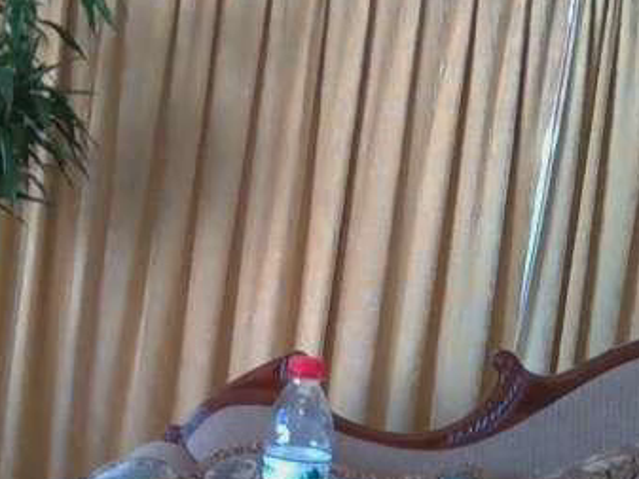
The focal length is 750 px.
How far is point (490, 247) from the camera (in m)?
2.500
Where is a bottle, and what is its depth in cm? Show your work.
Pixel: (294, 476)
Endpoints: (265, 454), (331, 461)
Apparent size = √((331 − 265)² + (461 − 454)²) = 66 px
Physical size ≈ 6.0 cm
Distance from the camera = focal length × physical size ÷ apparent size = 750 × 6.0 ÷ 66 = 68.2 cm
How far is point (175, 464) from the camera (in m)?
1.894
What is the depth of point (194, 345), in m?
2.704
